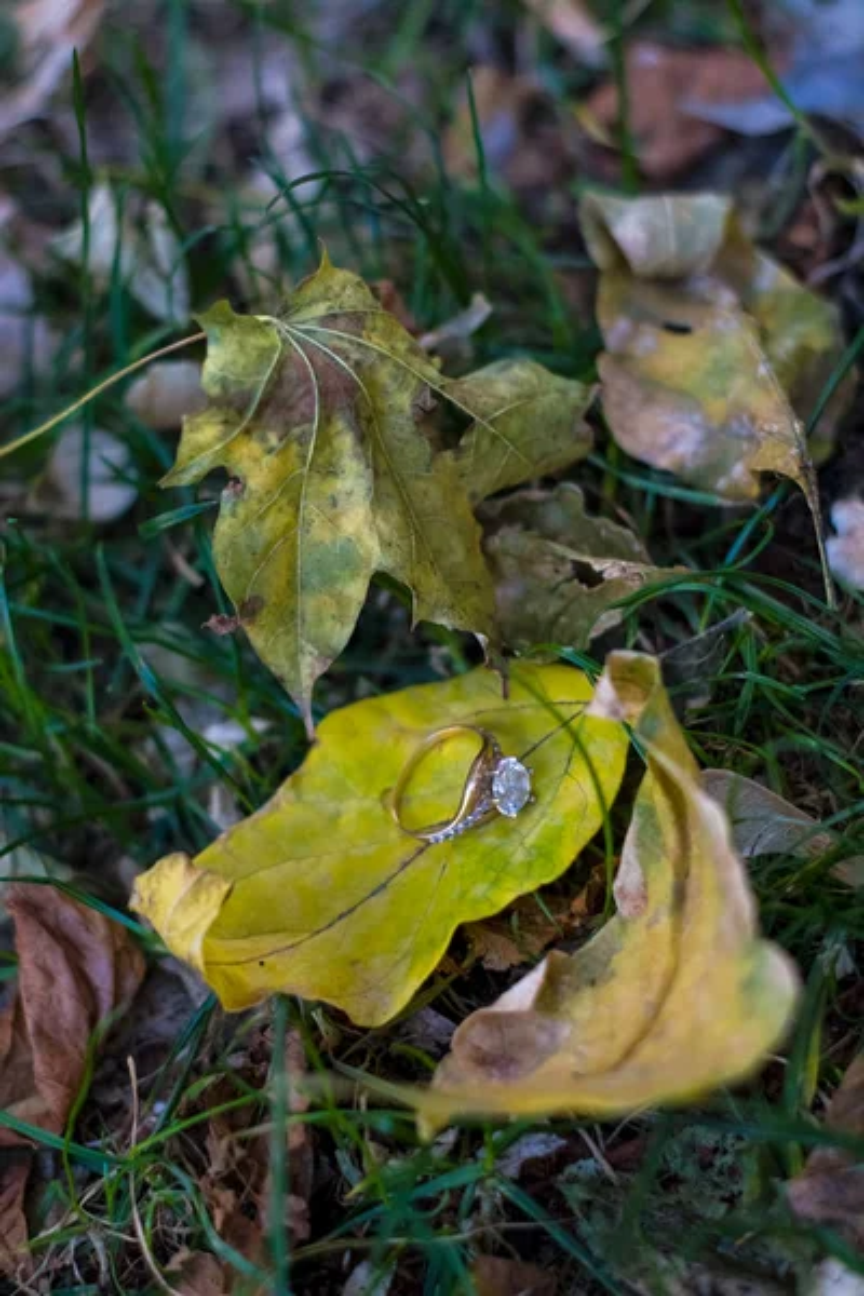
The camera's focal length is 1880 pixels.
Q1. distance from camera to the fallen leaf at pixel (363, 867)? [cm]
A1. 31.0

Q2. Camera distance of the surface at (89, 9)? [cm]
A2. 45.0

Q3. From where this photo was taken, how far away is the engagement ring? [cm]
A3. 31.3

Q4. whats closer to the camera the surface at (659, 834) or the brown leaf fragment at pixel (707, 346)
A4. surface at (659, 834)

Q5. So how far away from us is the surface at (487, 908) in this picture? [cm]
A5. 30.5

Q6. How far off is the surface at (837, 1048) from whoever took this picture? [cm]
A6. 29.6

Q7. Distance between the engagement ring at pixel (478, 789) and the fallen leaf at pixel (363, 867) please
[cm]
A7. 2.3

